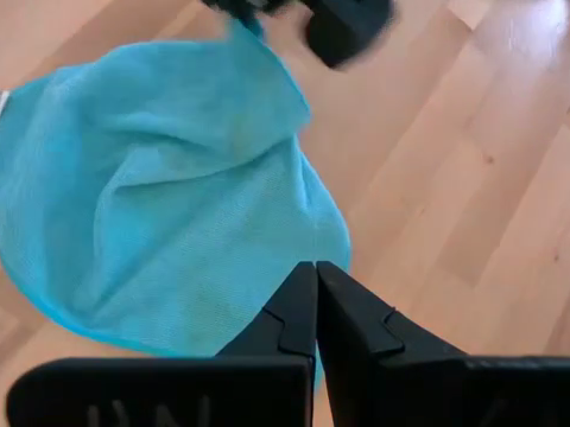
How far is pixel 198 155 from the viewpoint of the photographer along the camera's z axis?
315 mm

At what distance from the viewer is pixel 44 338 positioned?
0.897 feet

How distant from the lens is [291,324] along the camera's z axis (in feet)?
0.227

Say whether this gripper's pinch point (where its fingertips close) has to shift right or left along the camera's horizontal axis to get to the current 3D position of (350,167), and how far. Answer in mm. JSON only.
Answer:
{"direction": "right", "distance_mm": 54}

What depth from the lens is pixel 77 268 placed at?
282 mm

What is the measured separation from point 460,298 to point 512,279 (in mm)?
65

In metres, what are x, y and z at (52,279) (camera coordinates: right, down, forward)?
(-0.172, 0.049, 0.277)

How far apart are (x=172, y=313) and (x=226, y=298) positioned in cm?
4.2

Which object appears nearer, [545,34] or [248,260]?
[248,260]

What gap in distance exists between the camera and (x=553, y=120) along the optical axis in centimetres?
43.5

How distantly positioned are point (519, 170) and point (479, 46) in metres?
0.143

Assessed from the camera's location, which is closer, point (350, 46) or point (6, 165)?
point (350, 46)

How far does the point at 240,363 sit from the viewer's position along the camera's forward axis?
3.6 centimetres

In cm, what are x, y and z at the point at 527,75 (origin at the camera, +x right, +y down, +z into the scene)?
(27.3, -15.6, 43.7)

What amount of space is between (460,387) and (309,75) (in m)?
0.364

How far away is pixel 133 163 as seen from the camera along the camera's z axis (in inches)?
11.78

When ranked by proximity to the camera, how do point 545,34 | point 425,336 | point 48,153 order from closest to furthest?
point 425,336 < point 48,153 < point 545,34

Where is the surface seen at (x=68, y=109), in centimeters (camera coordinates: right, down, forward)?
(-16.7, -8.0, 28.9)

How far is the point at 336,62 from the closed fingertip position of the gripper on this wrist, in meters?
0.188

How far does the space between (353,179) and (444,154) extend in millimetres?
106

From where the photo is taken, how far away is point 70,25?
321 millimetres

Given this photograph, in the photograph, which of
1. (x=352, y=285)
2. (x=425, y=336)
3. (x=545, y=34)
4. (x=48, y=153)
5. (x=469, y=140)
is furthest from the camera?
(x=545, y=34)

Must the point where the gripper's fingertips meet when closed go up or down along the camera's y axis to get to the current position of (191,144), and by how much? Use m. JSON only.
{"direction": "up", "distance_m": 0.077}

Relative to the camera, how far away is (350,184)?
35.8 cm

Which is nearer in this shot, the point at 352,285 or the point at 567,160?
the point at 352,285

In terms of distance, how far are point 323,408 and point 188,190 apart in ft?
0.694

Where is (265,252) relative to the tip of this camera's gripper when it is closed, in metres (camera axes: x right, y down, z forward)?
(-0.024, 0.012, 0.209)
